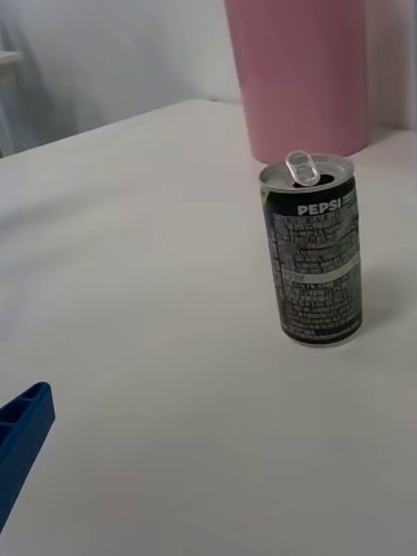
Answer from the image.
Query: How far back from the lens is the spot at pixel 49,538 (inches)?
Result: 9.2
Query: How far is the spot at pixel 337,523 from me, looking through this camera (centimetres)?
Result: 21.1
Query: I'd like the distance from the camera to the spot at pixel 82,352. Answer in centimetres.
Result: 35.1
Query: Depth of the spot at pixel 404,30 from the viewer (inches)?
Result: 22.0
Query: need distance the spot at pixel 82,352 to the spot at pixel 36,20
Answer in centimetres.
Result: 159.1
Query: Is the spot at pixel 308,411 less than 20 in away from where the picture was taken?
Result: Yes
